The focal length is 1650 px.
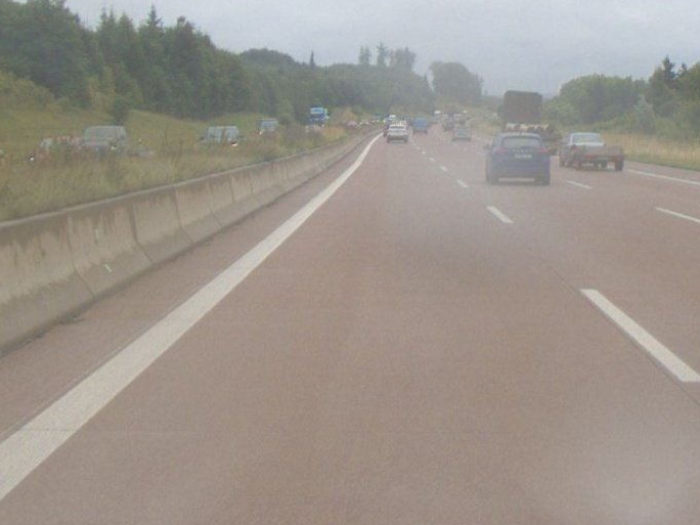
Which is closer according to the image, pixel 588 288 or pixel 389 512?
pixel 389 512

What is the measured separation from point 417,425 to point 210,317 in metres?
5.30

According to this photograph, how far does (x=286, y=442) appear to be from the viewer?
8.25 metres

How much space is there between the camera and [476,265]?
19.1 m

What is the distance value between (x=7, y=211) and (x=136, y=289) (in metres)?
3.29

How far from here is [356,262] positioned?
766 inches

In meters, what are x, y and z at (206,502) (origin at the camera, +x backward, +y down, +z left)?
(-7.05, 0.95, 0.60)

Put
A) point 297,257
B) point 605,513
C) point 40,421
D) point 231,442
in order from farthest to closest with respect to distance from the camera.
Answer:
point 297,257, point 40,421, point 231,442, point 605,513

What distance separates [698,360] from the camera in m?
11.2

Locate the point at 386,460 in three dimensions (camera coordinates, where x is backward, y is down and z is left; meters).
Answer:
(-7.92, 0.89, -0.17)

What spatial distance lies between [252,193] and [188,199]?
8833 mm

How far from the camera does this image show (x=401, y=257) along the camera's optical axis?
20.4 meters

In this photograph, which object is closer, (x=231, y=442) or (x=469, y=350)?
(x=231, y=442)

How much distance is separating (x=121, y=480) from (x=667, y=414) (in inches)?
125

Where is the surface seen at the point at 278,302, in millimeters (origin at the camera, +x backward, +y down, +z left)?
(-15061, 335, 639)

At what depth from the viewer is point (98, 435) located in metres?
8.61

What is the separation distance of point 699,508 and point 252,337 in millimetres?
6056

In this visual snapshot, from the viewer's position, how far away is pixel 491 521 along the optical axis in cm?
671

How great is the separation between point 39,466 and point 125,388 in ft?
7.41

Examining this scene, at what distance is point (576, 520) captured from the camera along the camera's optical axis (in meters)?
6.71

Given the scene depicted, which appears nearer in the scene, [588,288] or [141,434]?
[141,434]

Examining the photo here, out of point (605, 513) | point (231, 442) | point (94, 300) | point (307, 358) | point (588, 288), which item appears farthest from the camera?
point (588, 288)

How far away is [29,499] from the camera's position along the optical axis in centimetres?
719
